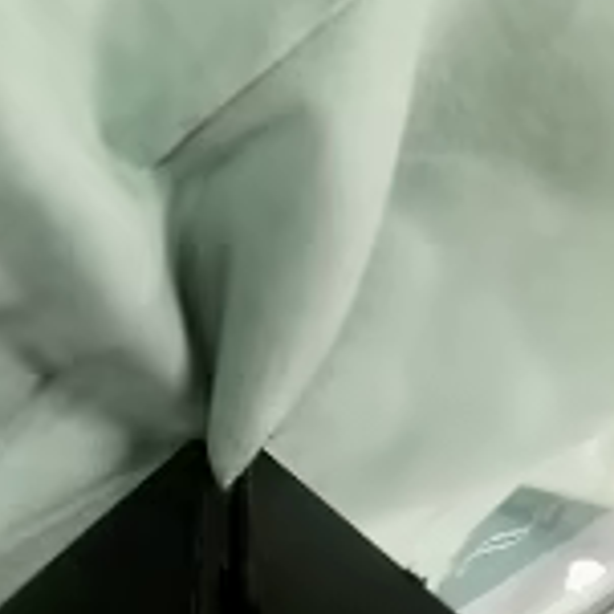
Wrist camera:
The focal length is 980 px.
- Does the point at (290,99) appear closer to the camera than the point at (526,579) in this picture? Reply YES or NO.
- YES
- What's the depth to the point at (603,575)? Round it. Don't use digits.
- thirteen inches
- What is the Euclidean distance between the point at (526,579) and the point at (290,99)? Round it. Don't use digits.
- eight inches
- Camera-to-point at (591,611) range? Round it. Don't use digits.
- thirteen inches
